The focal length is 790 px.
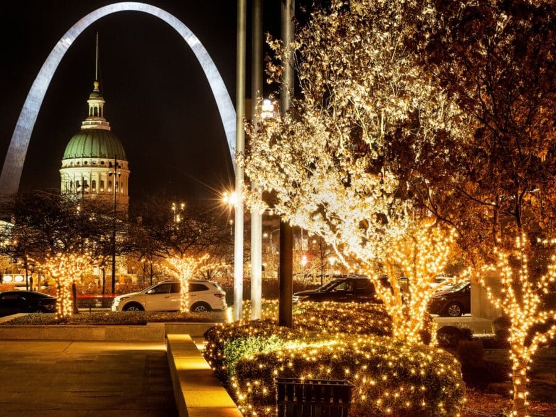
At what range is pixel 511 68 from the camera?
9.78 meters

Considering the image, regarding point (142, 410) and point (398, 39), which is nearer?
point (142, 410)

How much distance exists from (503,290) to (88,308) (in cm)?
3479

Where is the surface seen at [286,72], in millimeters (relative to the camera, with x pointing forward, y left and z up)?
(13177, -149, 2277)

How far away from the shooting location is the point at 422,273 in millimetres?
14061

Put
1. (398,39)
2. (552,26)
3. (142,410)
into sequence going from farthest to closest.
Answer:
1. (398,39)
2. (142,410)
3. (552,26)

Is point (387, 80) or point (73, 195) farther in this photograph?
point (73, 195)

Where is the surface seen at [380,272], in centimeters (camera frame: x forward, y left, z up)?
(2083, -271, -168)

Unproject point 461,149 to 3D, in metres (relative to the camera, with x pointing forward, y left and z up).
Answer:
(10.97, -2.53, 0.81)

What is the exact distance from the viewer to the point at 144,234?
49.4 meters

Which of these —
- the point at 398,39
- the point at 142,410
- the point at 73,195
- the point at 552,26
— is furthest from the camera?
the point at 73,195

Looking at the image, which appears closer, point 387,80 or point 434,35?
point 434,35

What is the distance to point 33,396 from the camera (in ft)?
39.2

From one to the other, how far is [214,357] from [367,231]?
144 inches

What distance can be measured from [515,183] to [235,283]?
905cm

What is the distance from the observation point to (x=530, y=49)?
9467 millimetres

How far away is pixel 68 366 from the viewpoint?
1582 cm

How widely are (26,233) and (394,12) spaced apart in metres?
26.4

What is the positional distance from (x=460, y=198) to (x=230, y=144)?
19.7 m

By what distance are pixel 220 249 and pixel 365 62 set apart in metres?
41.4

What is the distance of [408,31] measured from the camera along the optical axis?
12655 millimetres

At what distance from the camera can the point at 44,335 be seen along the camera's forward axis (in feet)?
70.9

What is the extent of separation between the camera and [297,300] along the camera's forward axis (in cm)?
2892
